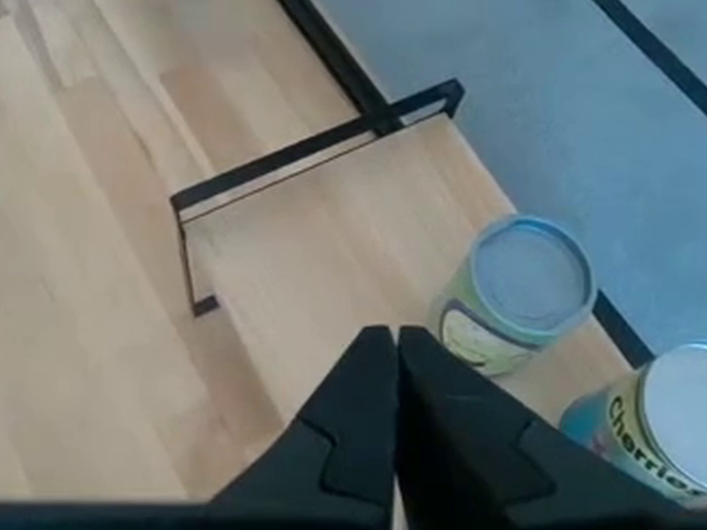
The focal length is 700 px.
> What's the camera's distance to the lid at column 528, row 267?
About 35 centimetres.
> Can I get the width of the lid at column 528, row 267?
About 6 centimetres.
